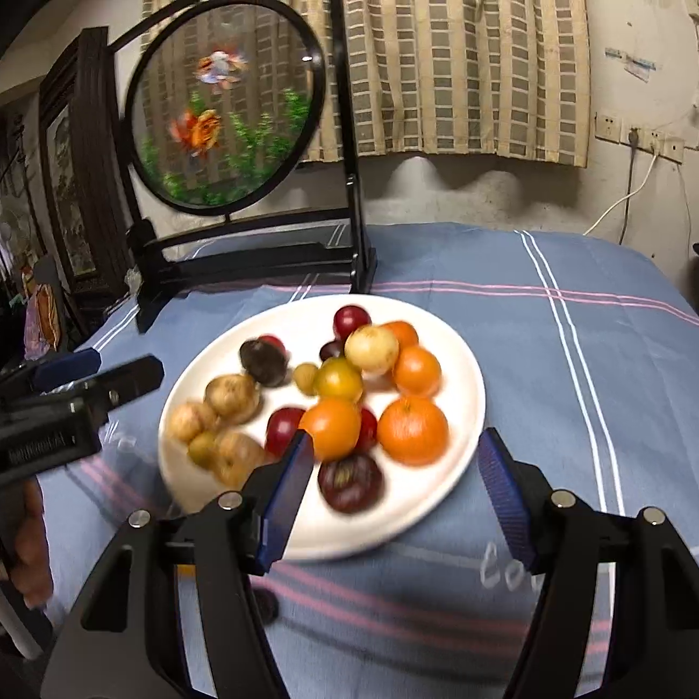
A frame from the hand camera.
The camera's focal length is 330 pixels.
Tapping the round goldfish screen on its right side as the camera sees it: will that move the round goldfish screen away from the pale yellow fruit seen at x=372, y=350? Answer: yes
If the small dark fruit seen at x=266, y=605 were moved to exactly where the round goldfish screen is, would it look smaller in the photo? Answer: yes
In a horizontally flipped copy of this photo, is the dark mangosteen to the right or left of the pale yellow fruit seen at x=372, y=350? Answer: right
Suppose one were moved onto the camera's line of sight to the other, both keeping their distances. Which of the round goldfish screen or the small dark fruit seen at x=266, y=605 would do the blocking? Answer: the small dark fruit
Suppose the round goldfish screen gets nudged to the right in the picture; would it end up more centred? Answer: yes
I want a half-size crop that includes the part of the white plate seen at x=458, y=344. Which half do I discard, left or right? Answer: left
